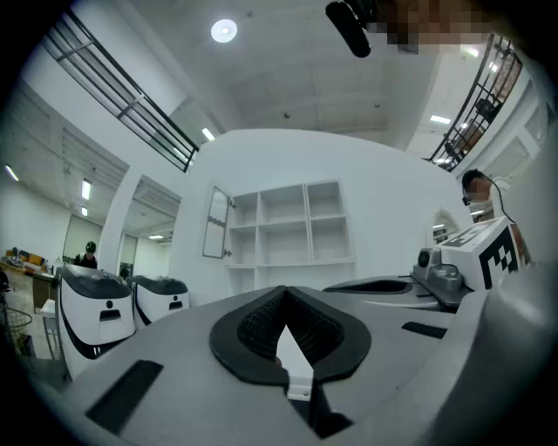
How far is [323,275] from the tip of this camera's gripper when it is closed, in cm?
101.7

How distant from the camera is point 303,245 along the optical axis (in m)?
1.11

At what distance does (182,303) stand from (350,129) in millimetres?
5953

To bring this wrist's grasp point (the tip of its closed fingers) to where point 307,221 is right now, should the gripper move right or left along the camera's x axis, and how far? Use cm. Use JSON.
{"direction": "right", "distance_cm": 17.3}

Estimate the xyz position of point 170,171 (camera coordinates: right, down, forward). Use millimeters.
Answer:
(-1795, -829, 1669)

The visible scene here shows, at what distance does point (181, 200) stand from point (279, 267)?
1.96 meters

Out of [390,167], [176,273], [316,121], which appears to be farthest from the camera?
[316,121]

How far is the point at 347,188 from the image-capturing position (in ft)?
3.79

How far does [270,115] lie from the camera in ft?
11.47

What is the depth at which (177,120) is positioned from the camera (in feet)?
7.23

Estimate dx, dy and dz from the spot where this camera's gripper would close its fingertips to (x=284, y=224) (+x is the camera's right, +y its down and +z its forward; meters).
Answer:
(0.013, -0.039, 0.908)

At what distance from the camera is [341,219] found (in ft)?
2.97

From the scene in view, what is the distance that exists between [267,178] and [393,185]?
1.34 m

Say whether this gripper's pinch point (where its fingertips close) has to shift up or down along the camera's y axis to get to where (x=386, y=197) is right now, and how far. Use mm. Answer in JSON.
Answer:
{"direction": "up", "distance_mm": 286}

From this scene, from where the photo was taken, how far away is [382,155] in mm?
1170

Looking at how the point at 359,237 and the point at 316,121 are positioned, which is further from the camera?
the point at 316,121

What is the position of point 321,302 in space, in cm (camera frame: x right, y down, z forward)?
(2.5, 5.2, 7.5)

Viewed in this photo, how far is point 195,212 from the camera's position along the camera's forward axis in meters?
1.63

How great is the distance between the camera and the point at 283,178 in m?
1.40

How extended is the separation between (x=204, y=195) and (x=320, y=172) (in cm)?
156.2

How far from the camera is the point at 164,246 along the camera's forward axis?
4036mm

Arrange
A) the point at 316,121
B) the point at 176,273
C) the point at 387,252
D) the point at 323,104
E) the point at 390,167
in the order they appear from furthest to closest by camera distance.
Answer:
1. the point at 316,121
2. the point at 323,104
3. the point at 176,273
4. the point at 390,167
5. the point at 387,252

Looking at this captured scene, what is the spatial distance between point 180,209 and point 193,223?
0.55 meters

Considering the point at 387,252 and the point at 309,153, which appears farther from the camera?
the point at 309,153

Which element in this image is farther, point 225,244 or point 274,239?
point 274,239

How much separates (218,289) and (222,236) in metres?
0.62

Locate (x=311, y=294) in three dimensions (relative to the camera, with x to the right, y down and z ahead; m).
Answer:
(0.022, 0.055, 0.091)
